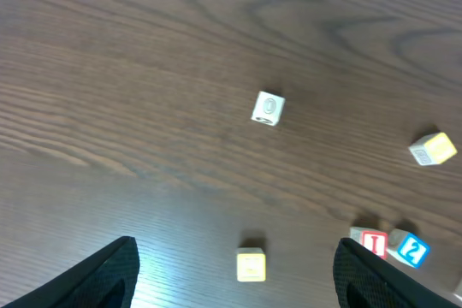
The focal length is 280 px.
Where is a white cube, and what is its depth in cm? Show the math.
Location: (407, 248)
Endpoints: (399, 261), (413, 234)
Span in pixels = sqrt((413 - 399)^2 + (261 - 234)^2) = 30 px
Physical span: about 3.5 cm
Depth = focal length * physical span / span in pixels = 280 * 3.5 / 30 = 32.7 cm
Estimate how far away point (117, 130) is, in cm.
34.9
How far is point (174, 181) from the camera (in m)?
0.34
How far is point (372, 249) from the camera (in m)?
0.31
